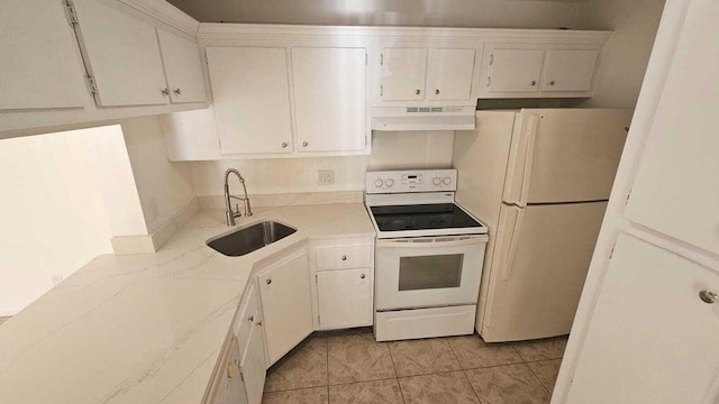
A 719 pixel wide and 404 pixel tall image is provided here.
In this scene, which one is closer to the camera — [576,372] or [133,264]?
[576,372]

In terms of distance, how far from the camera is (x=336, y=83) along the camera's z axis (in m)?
1.87

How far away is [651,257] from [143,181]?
2.23 metres

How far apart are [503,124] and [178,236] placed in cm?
211

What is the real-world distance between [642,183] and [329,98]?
1.58 metres

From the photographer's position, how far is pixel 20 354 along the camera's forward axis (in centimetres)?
95

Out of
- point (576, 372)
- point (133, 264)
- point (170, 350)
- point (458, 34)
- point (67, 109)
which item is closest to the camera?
point (67, 109)

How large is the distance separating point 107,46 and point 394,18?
1753 mm

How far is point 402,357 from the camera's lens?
206 cm

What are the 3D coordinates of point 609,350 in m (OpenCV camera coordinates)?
(0.95, 0.57, 1.11)

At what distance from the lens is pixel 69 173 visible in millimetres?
1569

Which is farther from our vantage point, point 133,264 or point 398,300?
point 398,300

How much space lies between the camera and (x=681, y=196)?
860 mm

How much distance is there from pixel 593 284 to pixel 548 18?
2083 mm

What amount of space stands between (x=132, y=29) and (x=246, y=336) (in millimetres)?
1354

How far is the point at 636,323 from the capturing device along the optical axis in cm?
101

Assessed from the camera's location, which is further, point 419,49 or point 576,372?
point 419,49

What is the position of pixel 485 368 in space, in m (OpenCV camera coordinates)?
(0.86, 1.13, 1.98)

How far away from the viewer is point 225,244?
1932 millimetres

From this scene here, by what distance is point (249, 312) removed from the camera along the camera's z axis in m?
1.44

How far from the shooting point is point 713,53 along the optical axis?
776 mm

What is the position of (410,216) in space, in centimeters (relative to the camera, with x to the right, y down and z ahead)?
(39, 11, 223)

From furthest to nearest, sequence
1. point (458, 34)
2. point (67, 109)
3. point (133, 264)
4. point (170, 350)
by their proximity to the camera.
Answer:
1. point (458, 34)
2. point (133, 264)
3. point (170, 350)
4. point (67, 109)
